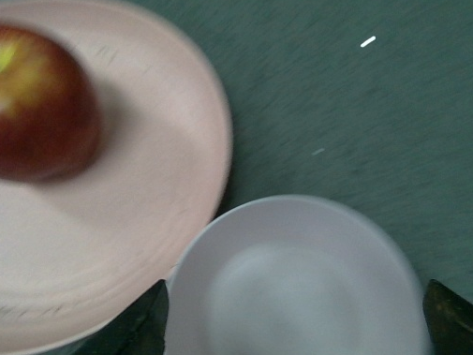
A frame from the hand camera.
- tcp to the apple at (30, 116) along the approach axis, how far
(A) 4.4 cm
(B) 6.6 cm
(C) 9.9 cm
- C
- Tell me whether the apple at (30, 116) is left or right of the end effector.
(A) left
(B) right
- A
